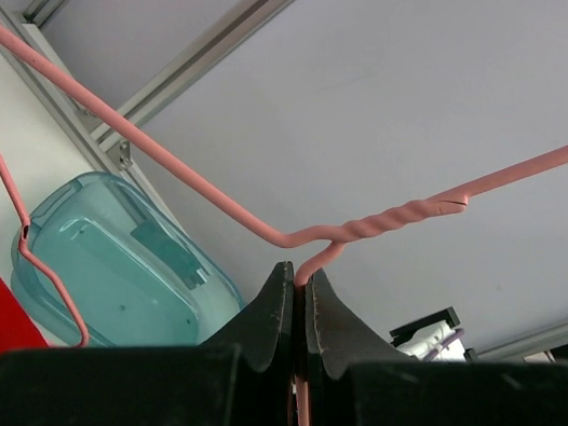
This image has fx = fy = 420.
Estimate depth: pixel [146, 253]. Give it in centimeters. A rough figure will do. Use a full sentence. The z-distance from the camera to pixel [146, 253] is 72 centimeters.
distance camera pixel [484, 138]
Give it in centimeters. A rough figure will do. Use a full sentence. Pixel [484, 138] is at a depth of 69 centimeters.
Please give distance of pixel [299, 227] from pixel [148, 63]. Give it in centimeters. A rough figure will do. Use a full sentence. The actual distance between pixel [299, 227] and pixel [148, 63] is close to 42 centimeters.
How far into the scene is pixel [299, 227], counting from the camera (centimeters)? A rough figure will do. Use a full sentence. The distance from the camera to pixel [299, 227] is 84 centimeters.
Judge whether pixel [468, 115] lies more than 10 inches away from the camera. Yes.
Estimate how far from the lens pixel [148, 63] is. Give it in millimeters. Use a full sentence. The range from the camera to pixel [148, 63] is 798 millimeters.
